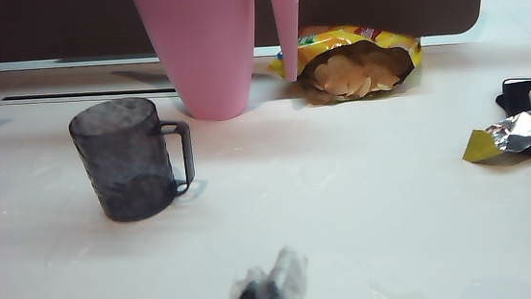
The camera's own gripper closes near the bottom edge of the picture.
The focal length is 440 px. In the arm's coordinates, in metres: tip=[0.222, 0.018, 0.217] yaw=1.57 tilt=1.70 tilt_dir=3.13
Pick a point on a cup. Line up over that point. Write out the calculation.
Cup: pixel (126, 160)
Going straight down, the gripper lands: below the image
Gap right in the image ~ -0.166 m
Gap up in the image ~ 0.269 m
Image right, in the arm's axes = (cos(yaw), sin(yaw)) = (cos(1.57), sin(1.57)) = (0.001, 1.000)
Image up, in the arm's axes = (-sin(yaw), cos(yaw)) = (-1.000, 0.001)
Move = gap right * image right + gap up * image up = -0.166 * (0.001, 1.000) + 0.269 * (-1.000, 0.001) = (-0.269, -0.166) m
Target = tip + move = (0.222, 0.018) + (-0.269, -0.166) = (-0.047, -0.148) m
Length of the move = sqrt((-0.269)**2 + (-0.166)**2) = 0.316 m
Lined up before moving (within 0.02 m)? 0.316 >= 0.02, so no
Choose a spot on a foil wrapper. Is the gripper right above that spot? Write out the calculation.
Foil wrapper: pixel (509, 137)
Going straight down, the gripper lands: below the image
Gap right in the image ~ 0.199 m
Gap up in the image ~ 0.334 m
Image right, in the arm's axes = (cos(yaw), sin(yaw)) = (cos(1.57), sin(1.57)) = (0.001, 1.000)
Image up, in the arm's axes = (-sin(yaw), cos(yaw)) = (-1.000, 0.001)
Move = gap right * image right + gap up * image up = 0.199 * (0.001, 1.000) + 0.334 * (-1.000, 0.001) = (-0.334, 0.199) m
Target = tip + move = (0.222, 0.018) + (-0.334, 0.199) = (-0.112, 0.217) m
Length of the move = sqrt((-0.334)**2 + 0.199**2) = 0.389 m
Lined up (within 0.02 m)? 0.389 >= 0.02, so no
